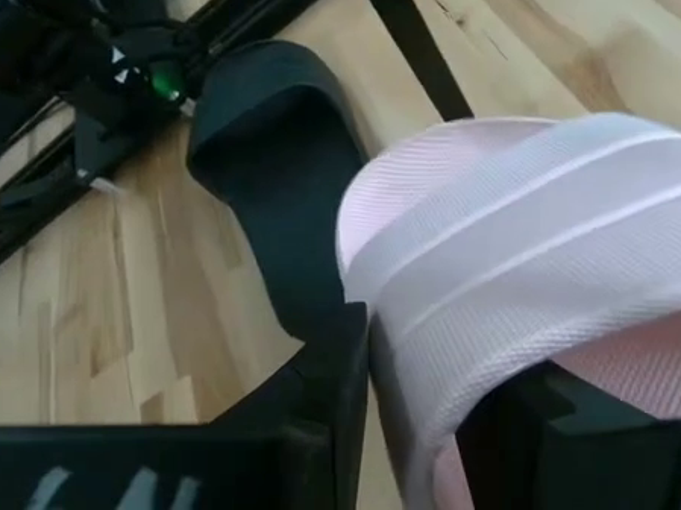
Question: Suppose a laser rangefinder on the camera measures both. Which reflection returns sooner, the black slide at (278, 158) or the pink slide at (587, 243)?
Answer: The pink slide.

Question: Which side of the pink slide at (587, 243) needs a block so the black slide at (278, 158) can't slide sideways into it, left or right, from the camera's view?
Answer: Left.

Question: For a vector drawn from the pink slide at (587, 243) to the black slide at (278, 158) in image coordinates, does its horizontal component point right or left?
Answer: Left.

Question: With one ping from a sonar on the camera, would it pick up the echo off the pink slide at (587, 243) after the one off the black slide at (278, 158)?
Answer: No.

